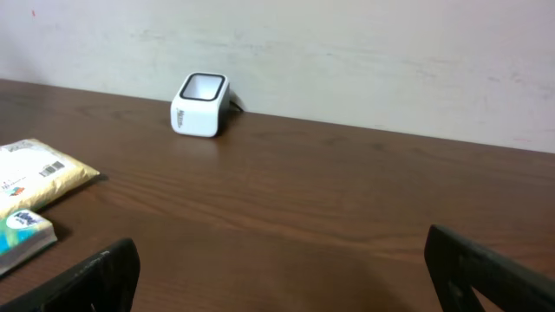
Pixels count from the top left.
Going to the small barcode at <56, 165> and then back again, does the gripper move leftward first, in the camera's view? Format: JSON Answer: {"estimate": "yes"}
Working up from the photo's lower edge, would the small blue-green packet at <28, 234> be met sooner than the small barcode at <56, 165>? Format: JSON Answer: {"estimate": "yes"}
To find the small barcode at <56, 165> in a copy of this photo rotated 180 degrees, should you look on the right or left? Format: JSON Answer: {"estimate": "right"}
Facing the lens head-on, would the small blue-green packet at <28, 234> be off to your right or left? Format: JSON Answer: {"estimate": "right"}
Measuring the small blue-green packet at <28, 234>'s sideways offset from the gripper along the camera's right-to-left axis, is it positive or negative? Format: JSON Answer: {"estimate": "positive"}
